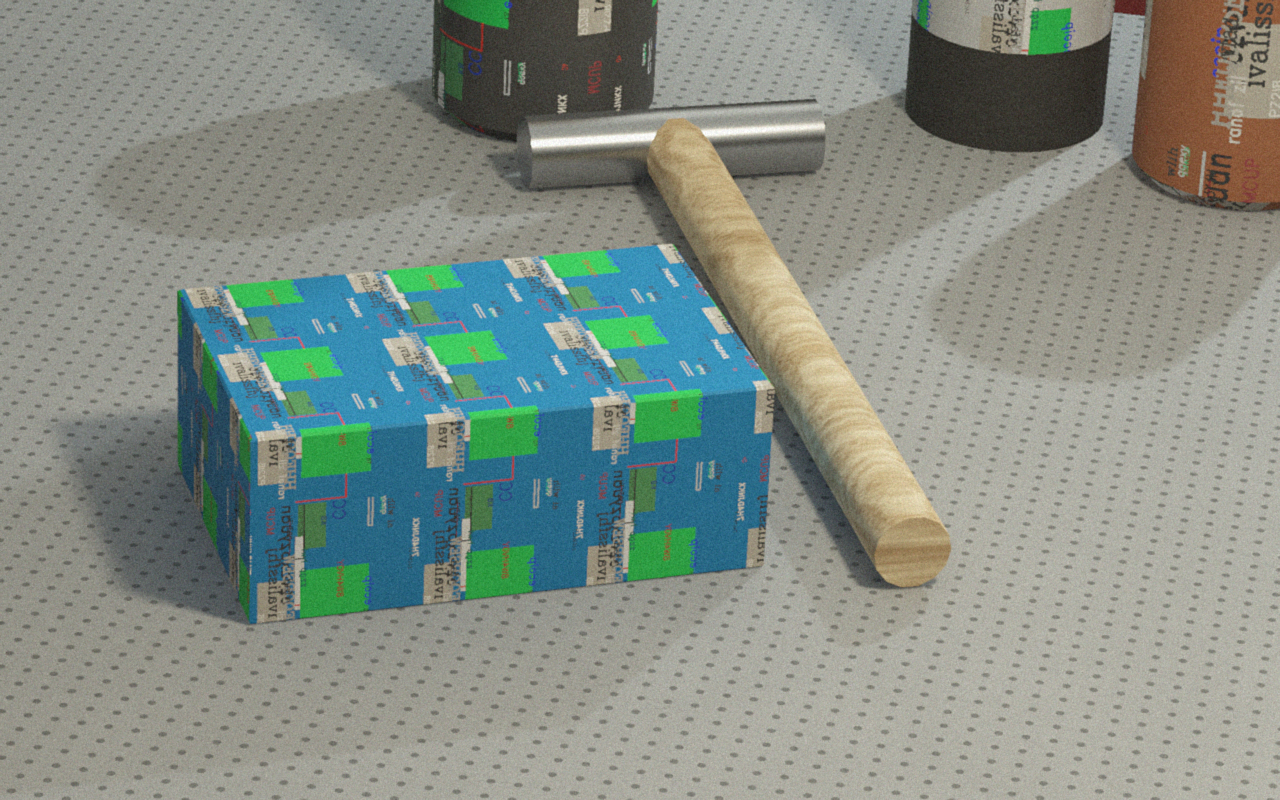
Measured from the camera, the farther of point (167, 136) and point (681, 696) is point (167, 136).
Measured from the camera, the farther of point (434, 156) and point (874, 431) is point (434, 156).
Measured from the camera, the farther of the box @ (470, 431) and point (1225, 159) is point (1225, 159).
